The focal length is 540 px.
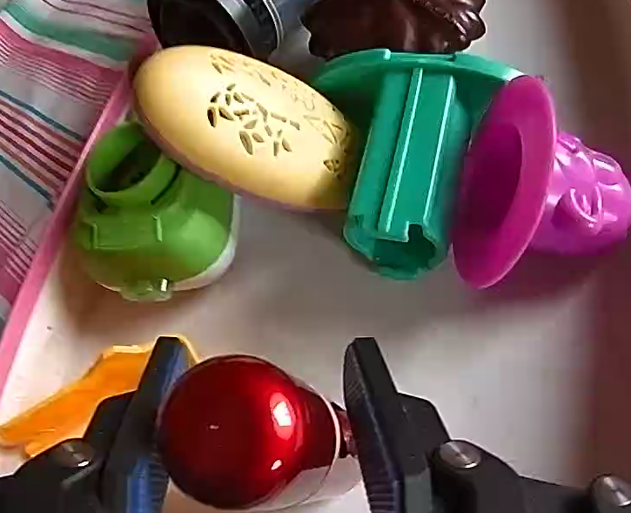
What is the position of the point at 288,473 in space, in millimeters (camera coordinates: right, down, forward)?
(-4, 34, 80)

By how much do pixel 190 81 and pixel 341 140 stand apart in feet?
0.159

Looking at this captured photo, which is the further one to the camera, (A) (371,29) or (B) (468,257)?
(A) (371,29)

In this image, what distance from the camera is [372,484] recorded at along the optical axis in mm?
86

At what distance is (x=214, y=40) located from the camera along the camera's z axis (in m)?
0.173

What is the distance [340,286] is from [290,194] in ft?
0.112

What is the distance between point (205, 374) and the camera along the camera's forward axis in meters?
0.083

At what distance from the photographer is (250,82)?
0.438 feet

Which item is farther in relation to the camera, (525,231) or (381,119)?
(381,119)

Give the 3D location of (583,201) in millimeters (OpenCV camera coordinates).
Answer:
(67, -12, 121)

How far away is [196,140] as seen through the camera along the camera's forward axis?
0.418 feet

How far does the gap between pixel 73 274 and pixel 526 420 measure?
0.148 meters

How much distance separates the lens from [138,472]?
0.248 ft

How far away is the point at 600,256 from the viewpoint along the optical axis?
0.145 m

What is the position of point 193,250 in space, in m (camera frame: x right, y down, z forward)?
(-0.034, -0.001, 0.146)

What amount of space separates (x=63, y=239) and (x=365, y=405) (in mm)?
117

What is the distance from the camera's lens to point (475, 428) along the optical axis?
0.439 feet

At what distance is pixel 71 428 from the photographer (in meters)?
0.135

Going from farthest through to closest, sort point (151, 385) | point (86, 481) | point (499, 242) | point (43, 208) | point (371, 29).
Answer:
point (43, 208), point (371, 29), point (499, 242), point (151, 385), point (86, 481)

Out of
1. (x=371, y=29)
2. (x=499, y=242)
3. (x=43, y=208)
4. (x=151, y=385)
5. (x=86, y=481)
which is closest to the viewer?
(x=86, y=481)

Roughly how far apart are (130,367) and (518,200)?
0.108 meters

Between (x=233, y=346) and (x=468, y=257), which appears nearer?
(x=468, y=257)

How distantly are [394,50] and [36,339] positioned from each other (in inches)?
5.75
